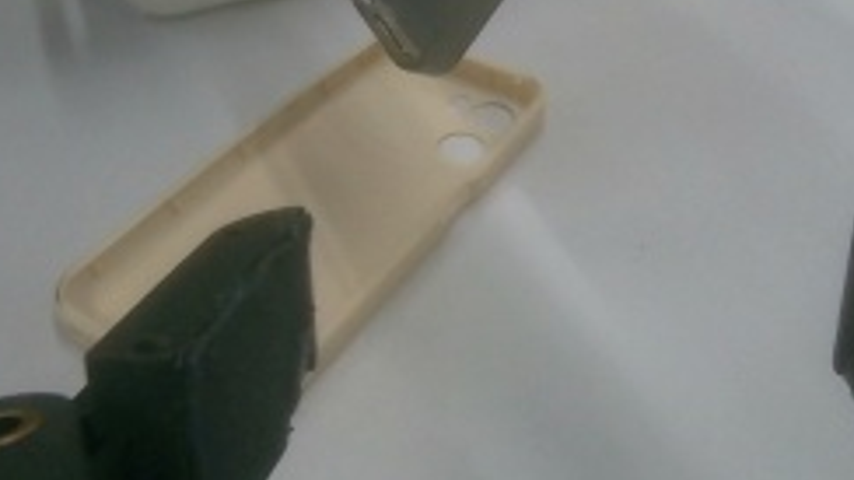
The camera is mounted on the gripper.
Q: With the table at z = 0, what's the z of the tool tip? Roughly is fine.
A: roughly 4 inches
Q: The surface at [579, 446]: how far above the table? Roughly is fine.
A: roughly 0 inches
